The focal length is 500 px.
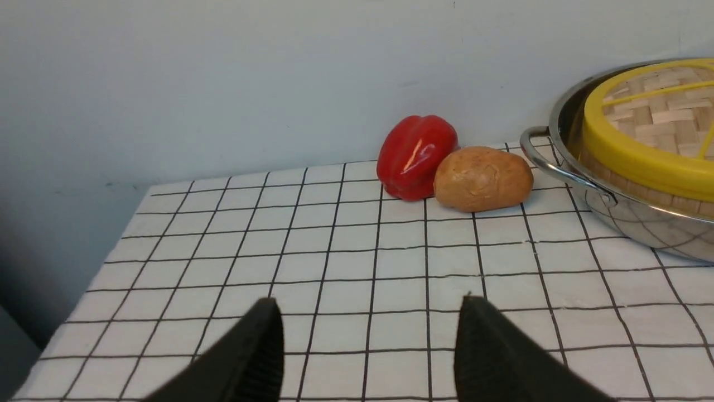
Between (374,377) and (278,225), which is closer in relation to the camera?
(374,377)

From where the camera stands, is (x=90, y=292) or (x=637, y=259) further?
(x=90, y=292)

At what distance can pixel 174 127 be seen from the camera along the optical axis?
56.0cm

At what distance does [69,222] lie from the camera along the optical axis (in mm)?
645

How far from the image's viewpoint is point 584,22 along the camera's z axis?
0.488 metres

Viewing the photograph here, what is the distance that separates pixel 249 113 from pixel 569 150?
0.330 metres

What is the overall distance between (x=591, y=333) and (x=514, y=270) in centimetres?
7.7

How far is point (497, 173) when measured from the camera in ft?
1.467

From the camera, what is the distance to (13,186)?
0.610 meters

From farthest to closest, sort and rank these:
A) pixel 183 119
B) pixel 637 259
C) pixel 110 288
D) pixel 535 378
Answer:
pixel 183 119
pixel 110 288
pixel 637 259
pixel 535 378

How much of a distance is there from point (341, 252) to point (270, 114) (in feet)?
0.605

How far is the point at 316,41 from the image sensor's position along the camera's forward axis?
1.636 feet

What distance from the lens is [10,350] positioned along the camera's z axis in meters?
0.659

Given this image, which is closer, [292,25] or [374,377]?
[374,377]

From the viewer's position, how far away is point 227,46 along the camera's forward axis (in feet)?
1.646

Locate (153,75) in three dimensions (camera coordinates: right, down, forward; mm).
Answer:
(-212, -136, 522)

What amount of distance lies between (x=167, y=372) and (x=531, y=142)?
36.1 centimetres

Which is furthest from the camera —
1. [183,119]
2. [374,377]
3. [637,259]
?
[183,119]

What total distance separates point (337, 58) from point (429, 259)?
22.3cm

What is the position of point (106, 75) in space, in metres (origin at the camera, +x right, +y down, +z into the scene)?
(-0.260, -0.136, 0.522)

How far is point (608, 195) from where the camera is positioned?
1.277 ft

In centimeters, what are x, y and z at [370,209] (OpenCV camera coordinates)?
(1.1, 0.2, 51.0)

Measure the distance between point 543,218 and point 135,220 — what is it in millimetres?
421
